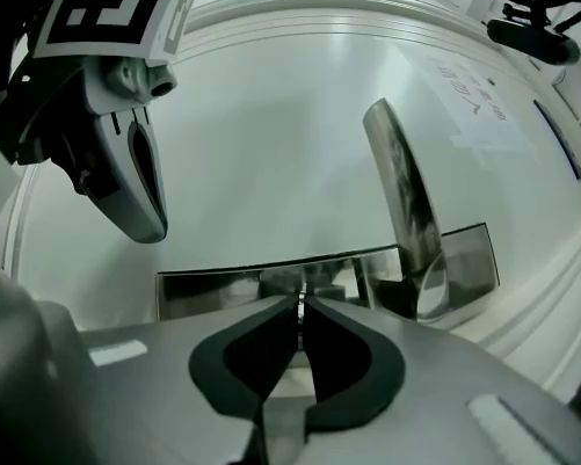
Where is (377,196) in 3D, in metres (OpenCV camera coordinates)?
(0.080, -0.032, 0.147)

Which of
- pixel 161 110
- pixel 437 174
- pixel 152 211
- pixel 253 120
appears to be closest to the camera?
pixel 152 211

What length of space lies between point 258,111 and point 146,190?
154 millimetres

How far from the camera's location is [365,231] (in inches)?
5.61

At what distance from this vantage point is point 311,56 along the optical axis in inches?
8.00

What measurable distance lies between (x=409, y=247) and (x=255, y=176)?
14.3 cm

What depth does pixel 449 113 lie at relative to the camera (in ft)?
0.51

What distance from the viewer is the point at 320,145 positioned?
16.4 centimetres

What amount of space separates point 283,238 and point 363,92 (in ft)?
0.70

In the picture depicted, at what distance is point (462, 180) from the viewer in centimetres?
13.9

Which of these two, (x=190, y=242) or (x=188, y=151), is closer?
(x=190, y=242)

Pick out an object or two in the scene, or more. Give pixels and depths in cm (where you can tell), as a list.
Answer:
- lever handle (402, 195): 8.3 cm
- key (302, 310)
- shiny lock plate (218, 289): 14.3 cm

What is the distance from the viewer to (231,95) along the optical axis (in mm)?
196

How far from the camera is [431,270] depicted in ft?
0.23

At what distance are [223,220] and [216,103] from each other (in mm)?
172

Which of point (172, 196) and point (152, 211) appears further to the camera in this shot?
point (172, 196)

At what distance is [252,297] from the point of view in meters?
0.14

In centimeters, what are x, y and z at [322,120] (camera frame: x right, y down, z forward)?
(3.5, -12.6, 17.1)
